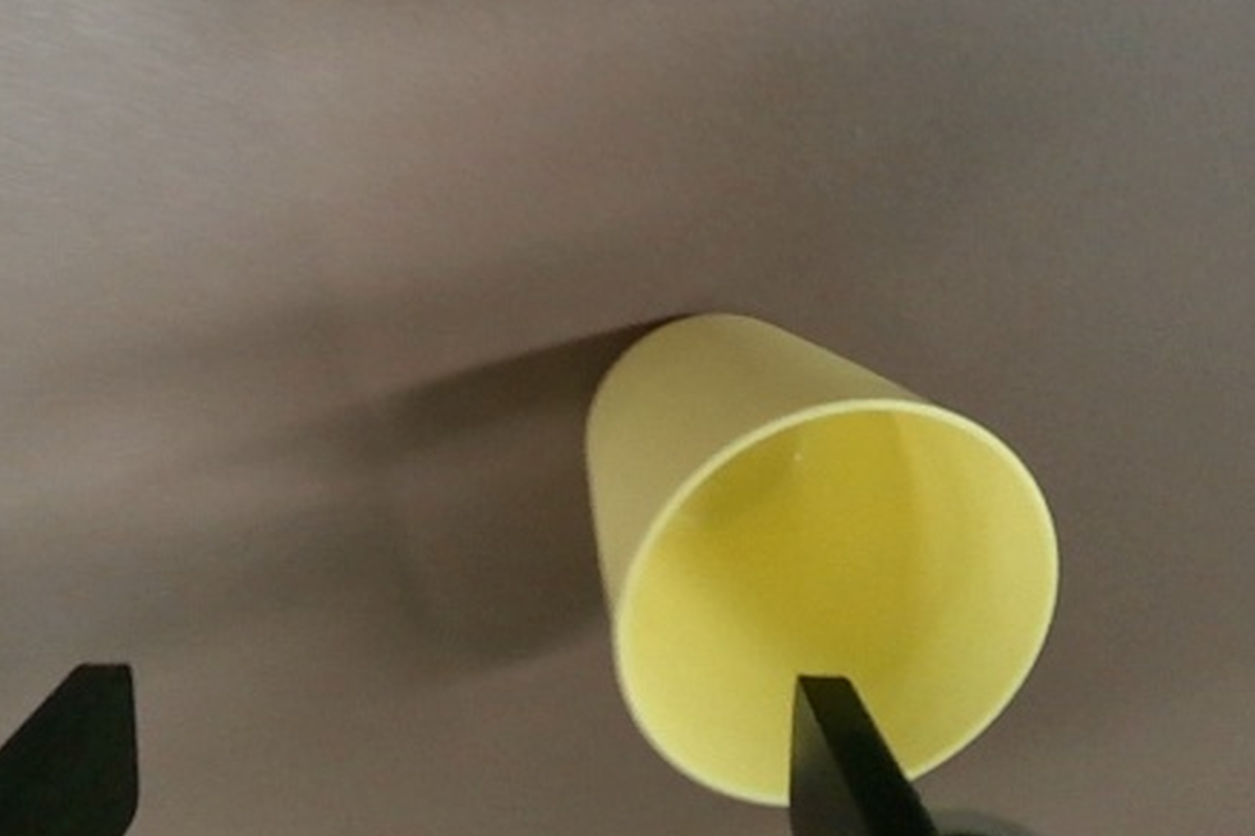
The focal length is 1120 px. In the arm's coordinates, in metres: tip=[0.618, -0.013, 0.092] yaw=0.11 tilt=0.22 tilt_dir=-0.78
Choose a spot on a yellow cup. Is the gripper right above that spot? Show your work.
Yellow cup: at (799, 518)
Where the gripper would land: (435, 483)
Error right in the image ~ 0.082 m
Error up in the image ~ -0.009 m
Image right, in the arm's axes = (cos(yaw), sin(yaw)) = (cos(0.11), sin(0.11)) = (0.994, 0.110)
Image up, in the arm's axes = (-sin(yaw), cos(yaw)) = (-0.110, 0.994)
Move = error right * image right + error up * image up = 0.082 * (0.994, 0.110) + (-0.009) * (-0.110, 0.994) = (0.082, 0.000) m
Target = tip + move = (0.618, -0.013) + (0.082, 0.000) = (0.700, -0.013) m
Length of the move = sqrt(0.082**2 + 0.000**2) = 0.082 m
Lined up (within 0.02 m)? 0.082 >= 0.02, so no
